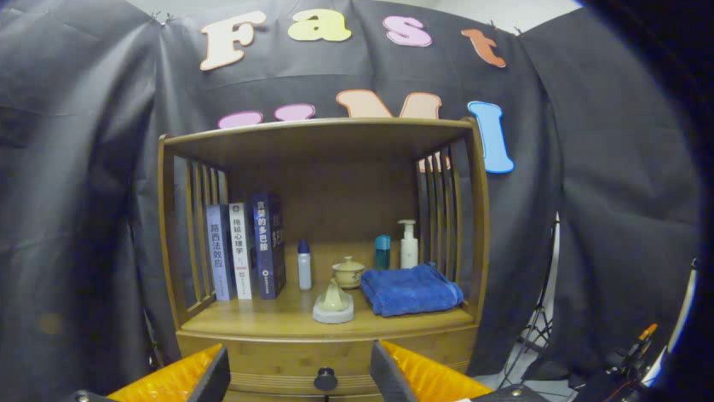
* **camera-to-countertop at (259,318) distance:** 44.4 centimeters
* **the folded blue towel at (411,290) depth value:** 48.6 centimeters
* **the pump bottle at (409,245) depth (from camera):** 69.3 centimeters
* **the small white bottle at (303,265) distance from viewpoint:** 63.5 centimeters
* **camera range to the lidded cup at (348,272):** 63.4 centimeters
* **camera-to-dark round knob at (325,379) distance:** 36.3 centimeters
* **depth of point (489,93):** 92.8 centimeters
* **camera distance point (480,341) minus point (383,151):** 26.7 centimeters
